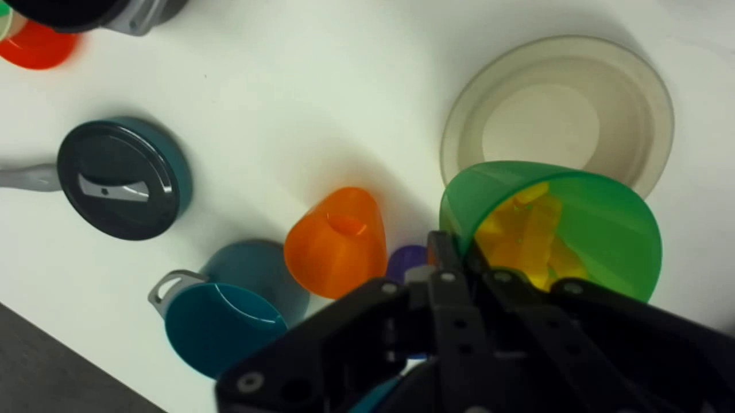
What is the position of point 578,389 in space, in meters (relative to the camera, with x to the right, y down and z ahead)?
(0.038, 0.033, 0.076)

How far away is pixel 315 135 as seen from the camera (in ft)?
1.185

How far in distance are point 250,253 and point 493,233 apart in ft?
0.820

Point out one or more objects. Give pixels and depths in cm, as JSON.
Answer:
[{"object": "white plate", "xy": [540, 125], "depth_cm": 33.2}, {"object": "light green cup", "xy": [615, 247], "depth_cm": 17.6}]

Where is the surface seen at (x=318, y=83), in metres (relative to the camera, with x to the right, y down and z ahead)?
(-0.041, -0.101, 0.342)

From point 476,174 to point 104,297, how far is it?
455 mm

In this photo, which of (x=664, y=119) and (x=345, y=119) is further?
(x=345, y=119)

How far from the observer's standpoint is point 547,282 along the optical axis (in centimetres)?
19.6

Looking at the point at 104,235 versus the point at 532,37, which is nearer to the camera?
the point at 532,37

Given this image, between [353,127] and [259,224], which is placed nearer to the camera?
[353,127]

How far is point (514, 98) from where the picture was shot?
0.325 metres

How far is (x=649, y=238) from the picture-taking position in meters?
0.161

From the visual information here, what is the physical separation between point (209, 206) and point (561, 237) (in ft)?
1.044

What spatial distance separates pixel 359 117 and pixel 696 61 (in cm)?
24.6

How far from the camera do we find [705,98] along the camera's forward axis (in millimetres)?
307

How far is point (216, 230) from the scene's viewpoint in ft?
1.361

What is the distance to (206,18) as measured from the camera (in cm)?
33.2

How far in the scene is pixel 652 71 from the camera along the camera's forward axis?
27.5 cm
